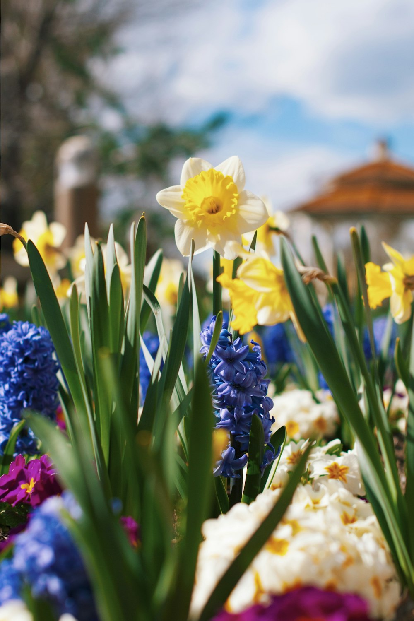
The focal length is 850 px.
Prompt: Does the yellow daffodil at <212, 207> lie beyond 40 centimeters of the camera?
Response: yep

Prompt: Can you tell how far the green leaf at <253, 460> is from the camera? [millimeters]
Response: 682 millimeters or so.

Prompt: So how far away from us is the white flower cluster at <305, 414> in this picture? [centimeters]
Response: Somewhere near 103.4 centimeters.

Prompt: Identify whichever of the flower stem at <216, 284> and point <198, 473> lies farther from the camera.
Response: The flower stem at <216, 284> is deeper.

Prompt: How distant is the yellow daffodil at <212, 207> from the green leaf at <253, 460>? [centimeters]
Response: Estimated: 21.4 centimeters.

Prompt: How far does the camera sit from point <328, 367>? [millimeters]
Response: Around 616 millimeters.

